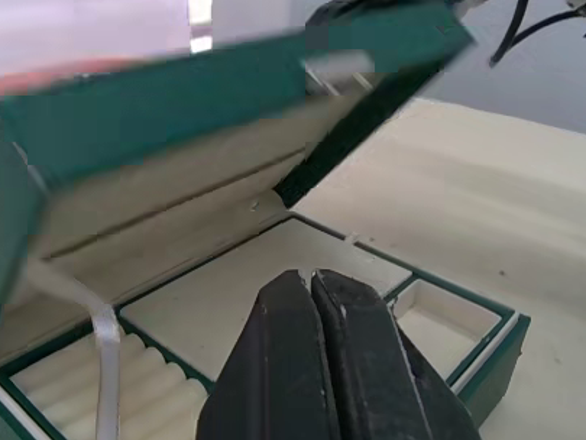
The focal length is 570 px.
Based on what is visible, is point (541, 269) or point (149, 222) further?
point (541, 269)

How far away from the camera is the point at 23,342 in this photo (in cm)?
26.1

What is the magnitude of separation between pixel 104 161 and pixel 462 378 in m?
0.196

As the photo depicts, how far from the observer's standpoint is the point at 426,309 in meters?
0.343

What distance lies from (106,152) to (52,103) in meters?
0.020

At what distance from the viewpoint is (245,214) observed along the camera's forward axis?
37.2cm

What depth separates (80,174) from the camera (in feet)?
0.501

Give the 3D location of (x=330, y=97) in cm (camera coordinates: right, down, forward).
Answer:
(1.4, -4.5, 21.3)

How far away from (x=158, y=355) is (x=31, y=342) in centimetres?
6.2

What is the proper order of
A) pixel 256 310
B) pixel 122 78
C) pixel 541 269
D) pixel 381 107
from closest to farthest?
pixel 256 310, pixel 122 78, pixel 381 107, pixel 541 269

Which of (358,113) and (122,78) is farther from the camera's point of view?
(358,113)

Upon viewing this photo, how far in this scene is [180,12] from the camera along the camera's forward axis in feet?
3.612

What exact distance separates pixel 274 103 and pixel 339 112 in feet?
0.380

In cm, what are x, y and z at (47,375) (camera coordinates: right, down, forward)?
(-11.0, 6.9, 24.7)

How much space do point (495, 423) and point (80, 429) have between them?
0.220 meters

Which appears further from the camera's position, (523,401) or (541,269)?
(541,269)

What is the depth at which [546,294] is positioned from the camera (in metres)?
0.425

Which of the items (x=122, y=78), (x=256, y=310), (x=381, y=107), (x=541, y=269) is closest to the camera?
(x=256, y=310)

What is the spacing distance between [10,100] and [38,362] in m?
0.148

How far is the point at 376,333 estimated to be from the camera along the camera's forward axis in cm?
7.1

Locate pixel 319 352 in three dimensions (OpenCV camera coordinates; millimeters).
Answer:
(3, 16, 68)

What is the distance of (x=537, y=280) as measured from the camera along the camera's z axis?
1.446 ft

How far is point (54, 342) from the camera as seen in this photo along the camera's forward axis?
263mm
